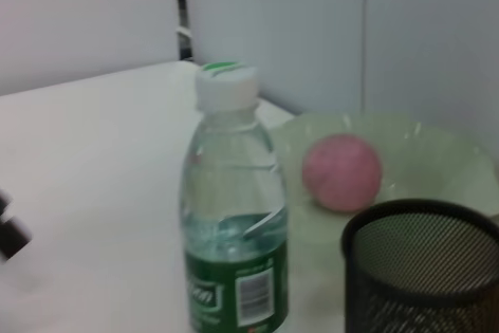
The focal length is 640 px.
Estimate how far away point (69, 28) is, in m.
0.85
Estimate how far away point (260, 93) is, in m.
0.81
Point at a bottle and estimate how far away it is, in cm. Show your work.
Location: (233, 190)
Edge pixels: (181, 218), (287, 218)
Size in the image = 287 - 181 = 106 px
Real size ≈ 5.7 cm
Depth = focal length · real size / size in the image = 640 · 5.7 / 106 = 34.4 cm
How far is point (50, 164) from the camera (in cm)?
63.5
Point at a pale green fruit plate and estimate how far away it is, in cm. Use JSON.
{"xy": [430, 163], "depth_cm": 54.1}
